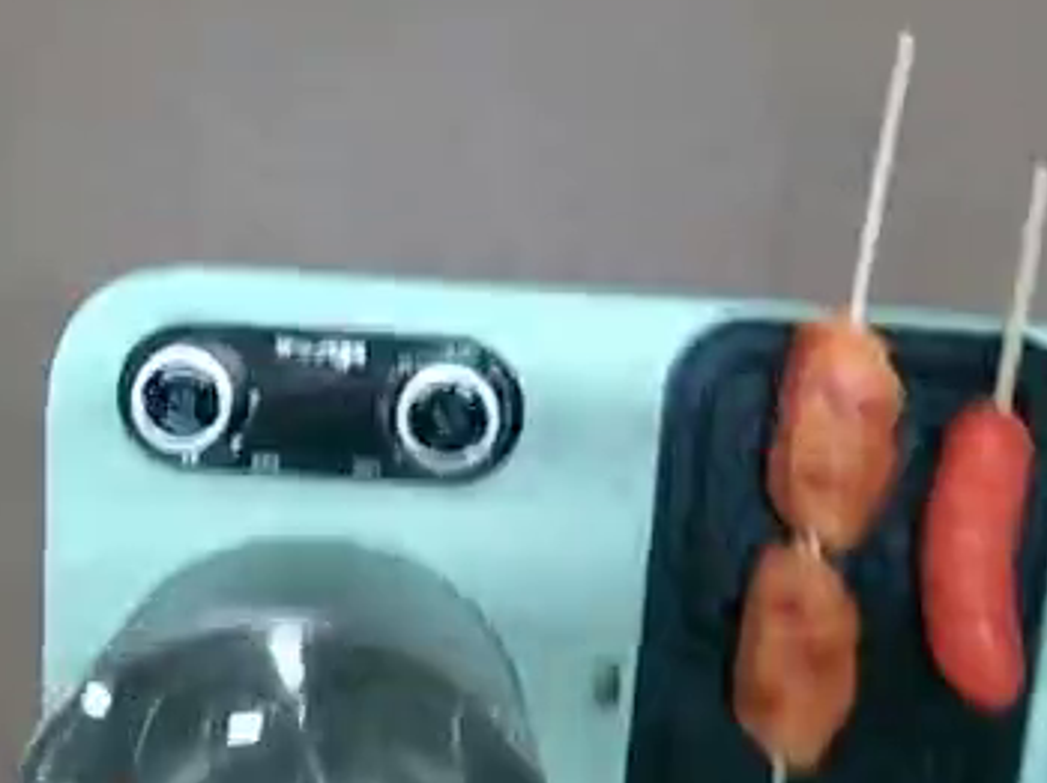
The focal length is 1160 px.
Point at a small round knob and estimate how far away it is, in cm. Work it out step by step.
Position in the image: (444, 407)
Edges: (448, 363), (448, 473)
Size in the image = 473 - 363 = 110 px
Physical size ~ 3.6 cm
Depth = focal length * physical size / size in the image = 1160 * 3.6 / 110 = 38.0 cm
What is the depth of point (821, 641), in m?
0.38
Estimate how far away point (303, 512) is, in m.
0.39
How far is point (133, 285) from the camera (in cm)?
38.4
